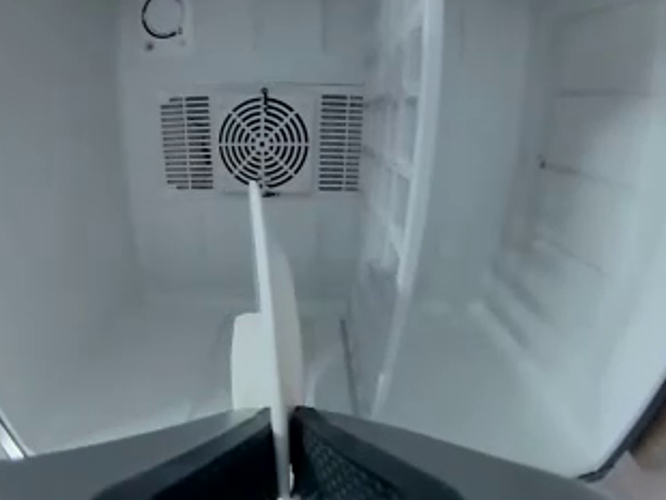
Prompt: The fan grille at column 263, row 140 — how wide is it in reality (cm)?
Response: around 8.3 centimeters

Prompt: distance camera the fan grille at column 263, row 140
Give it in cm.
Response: around 27.6 centimeters

